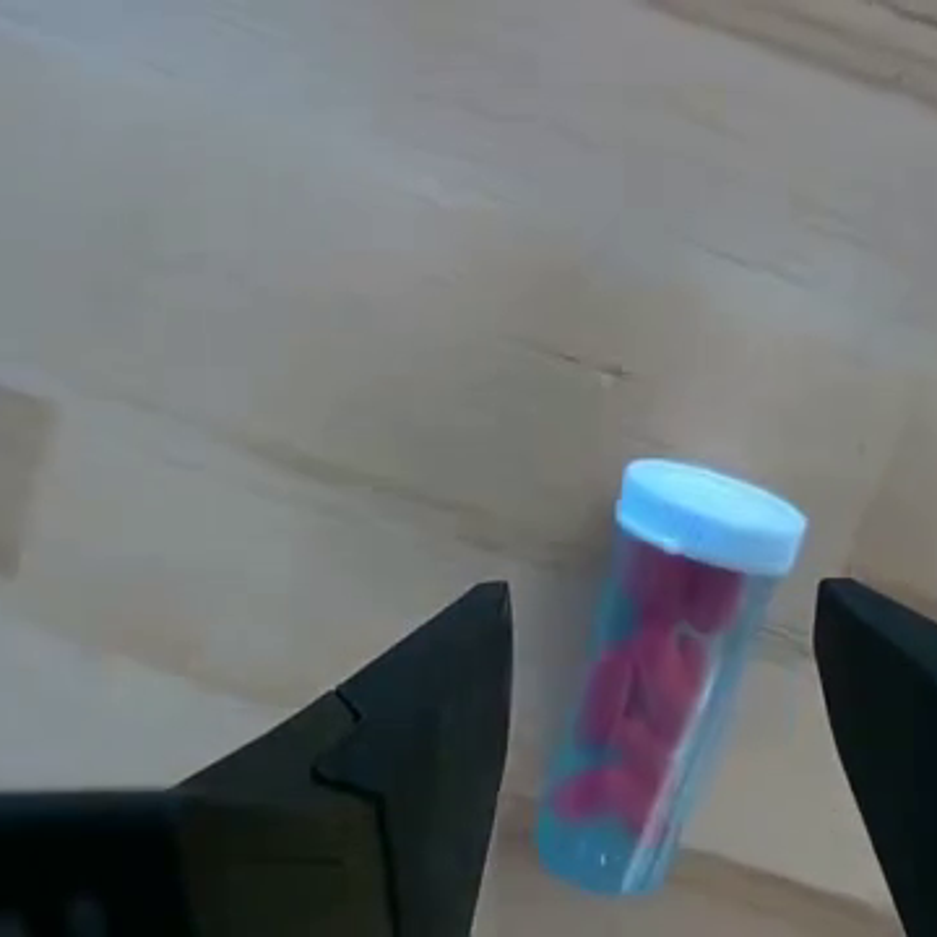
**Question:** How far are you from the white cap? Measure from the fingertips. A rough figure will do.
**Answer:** 15 mm

